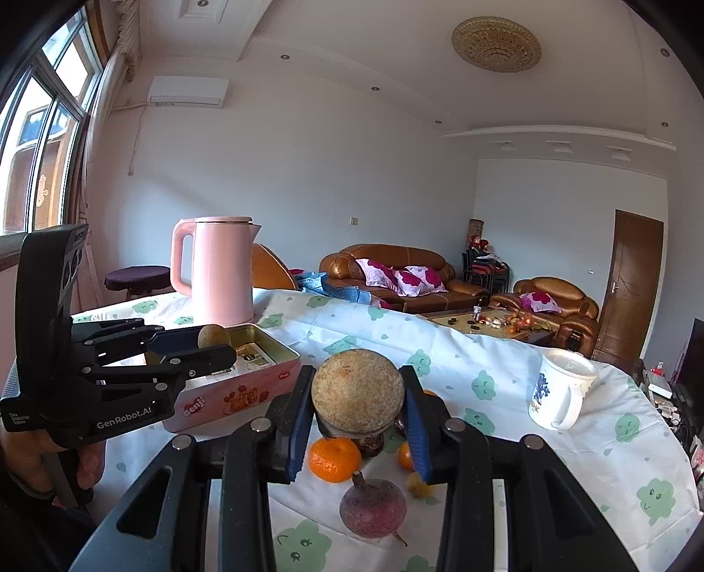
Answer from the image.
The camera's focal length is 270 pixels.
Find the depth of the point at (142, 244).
6.1 ft
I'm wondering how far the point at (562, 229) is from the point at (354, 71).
11.7 ft
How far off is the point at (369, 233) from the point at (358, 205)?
1.3 ft
